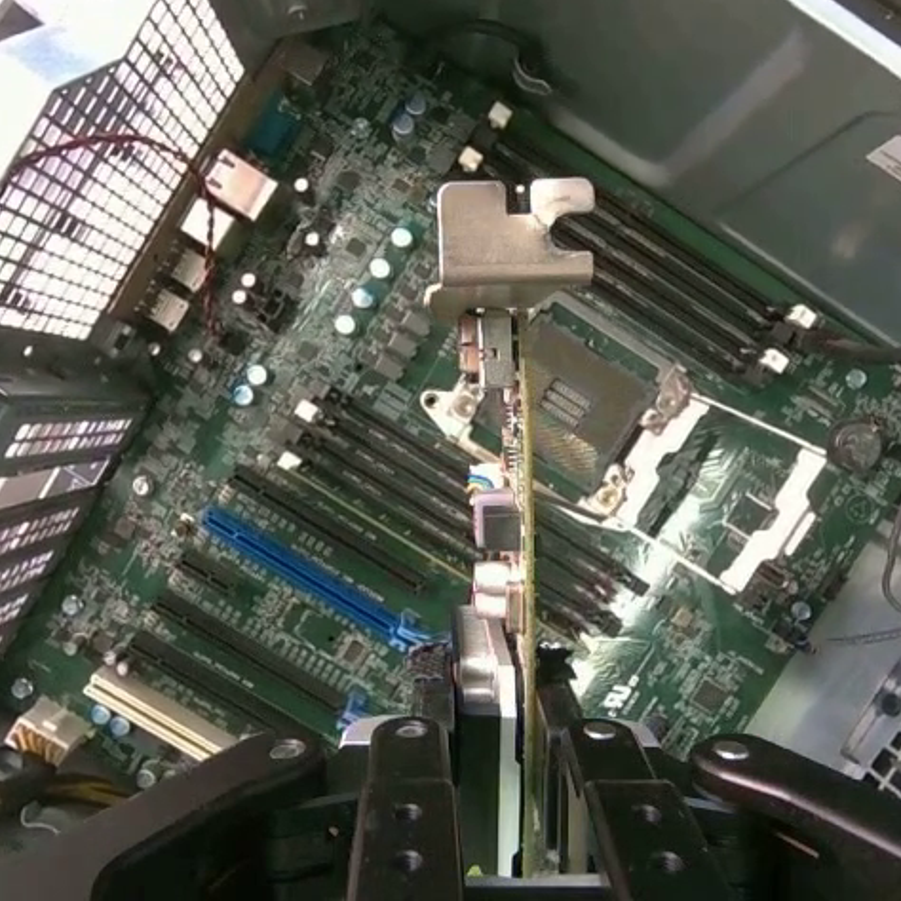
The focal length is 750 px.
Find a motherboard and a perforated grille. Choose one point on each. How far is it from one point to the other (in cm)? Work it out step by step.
Motherboard: at (278, 544), depth ≈ 30.7 cm
Perforated grille: at (71, 221), depth ≈ 21.6 cm
Offset across the image ≈ 11.2 cm
Depth offset = 30.7 - 21.6 = 9.1 cm
Straight-line distance = √(offset across the image² + depth offset²) = √(11.2² + 9.1²) = 14.4 cm
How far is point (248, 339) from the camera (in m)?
0.303
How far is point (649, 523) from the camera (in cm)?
31.1
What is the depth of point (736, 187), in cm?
26.6
